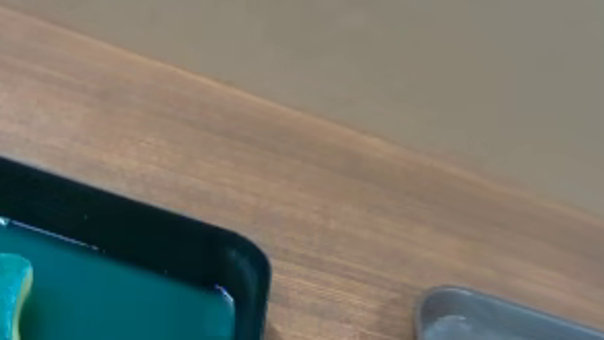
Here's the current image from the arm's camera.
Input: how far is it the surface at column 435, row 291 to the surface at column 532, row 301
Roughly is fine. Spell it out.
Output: one hundred two millimetres
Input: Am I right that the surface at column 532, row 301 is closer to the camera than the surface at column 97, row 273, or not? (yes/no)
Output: no
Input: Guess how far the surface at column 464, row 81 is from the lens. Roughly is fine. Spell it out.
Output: five hundred ninety-six millimetres
